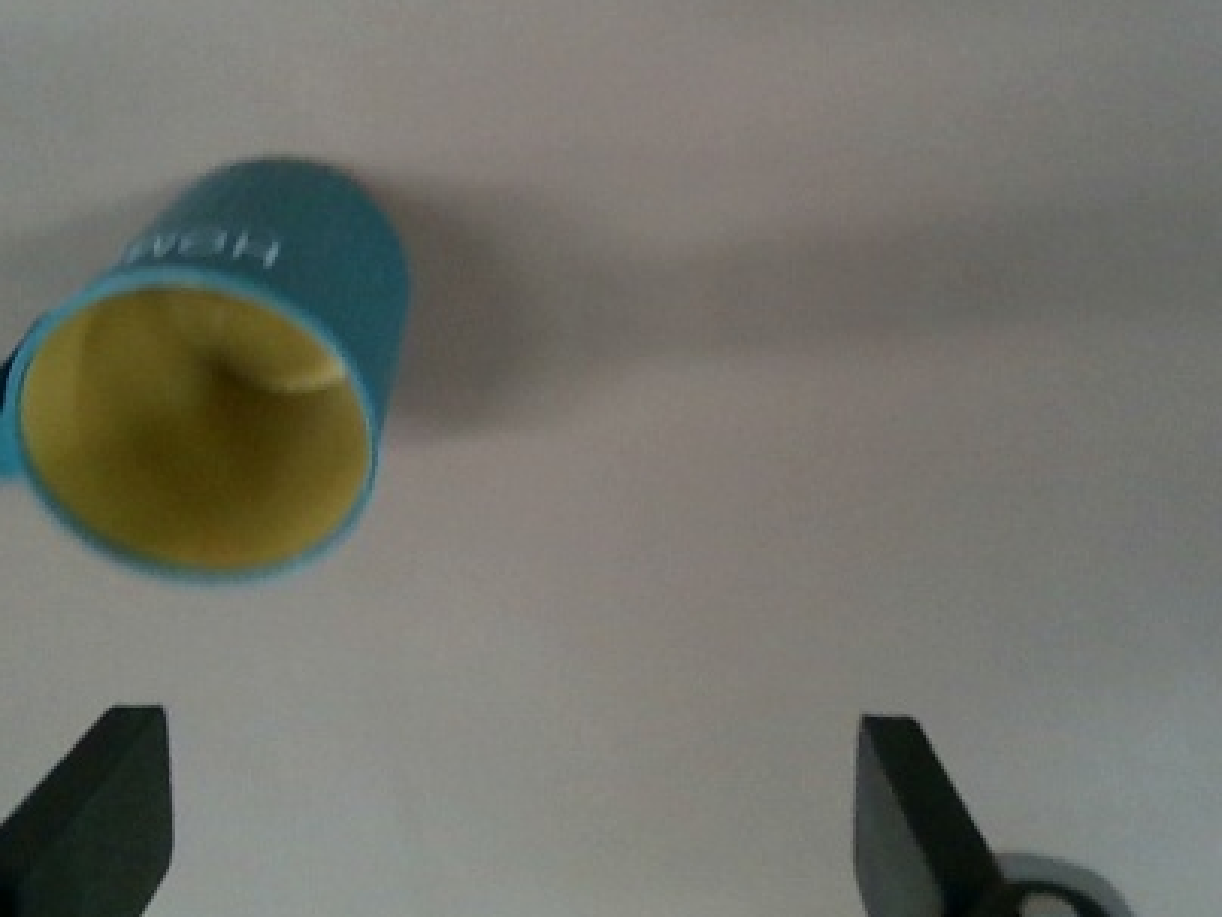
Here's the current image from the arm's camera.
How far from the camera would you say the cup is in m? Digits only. 0.349
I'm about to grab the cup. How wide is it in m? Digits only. 0.079
